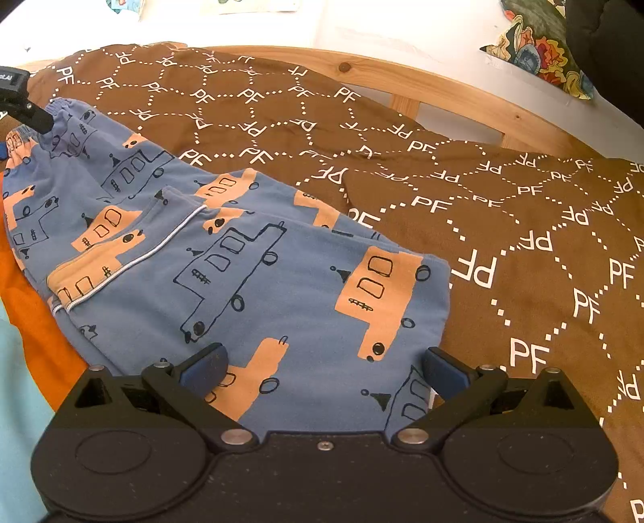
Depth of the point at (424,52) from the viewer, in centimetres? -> About 39.5 centimetres
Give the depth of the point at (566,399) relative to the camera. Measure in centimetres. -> About 6.1 centimetres
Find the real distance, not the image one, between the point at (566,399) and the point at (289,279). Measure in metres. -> About 0.154 metres
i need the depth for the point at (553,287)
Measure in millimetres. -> About 178 millimetres
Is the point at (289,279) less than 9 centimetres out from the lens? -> No
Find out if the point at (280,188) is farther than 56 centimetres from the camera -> No
